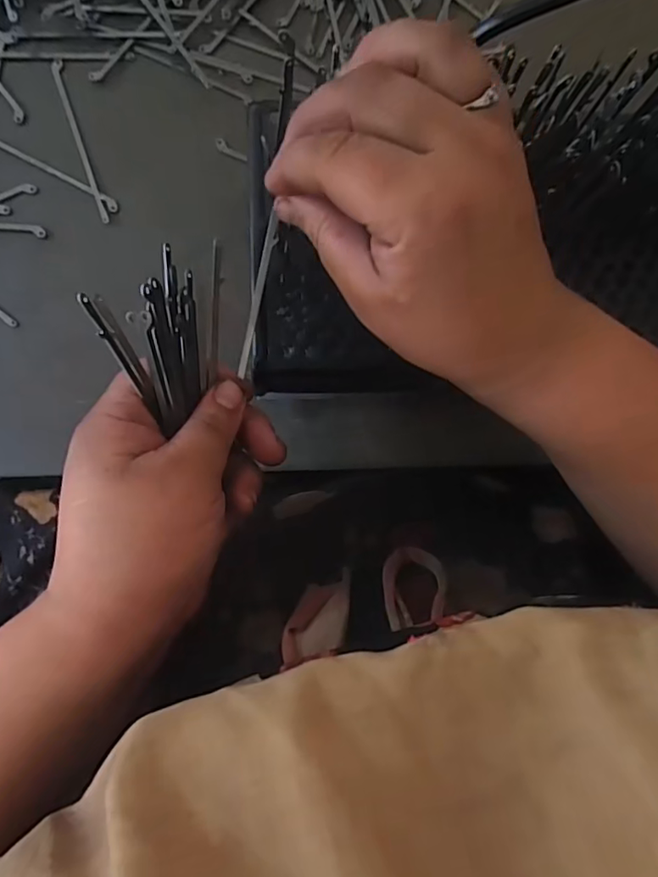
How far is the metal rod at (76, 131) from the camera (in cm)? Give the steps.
Endpoints: (54, 59), (107, 223)
Actual span ~ 11.0 cm
Apparent span = sqrt((107 - 54)**2 + (223 - 59)**2) = 172 px
Focal length ~ 560 px
Distance from the camera = focal length * actual span / apparent span = 560 * 11.0 / 172 = 35.8 cm
